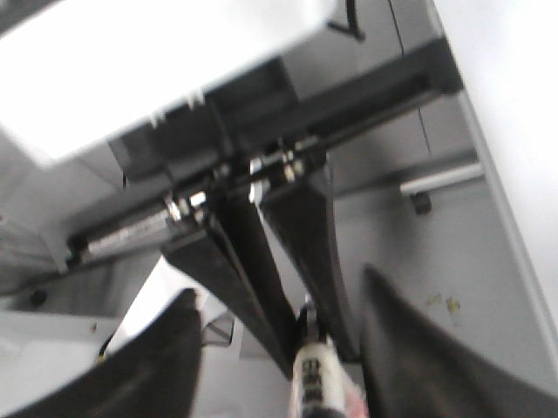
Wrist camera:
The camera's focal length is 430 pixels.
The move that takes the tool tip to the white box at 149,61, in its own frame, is 3.4 cm left, 6.5 cm up and 1.2 cm forward.
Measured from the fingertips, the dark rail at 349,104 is 6.6 cm away.
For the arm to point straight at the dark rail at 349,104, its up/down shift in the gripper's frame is 5.1 cm up.
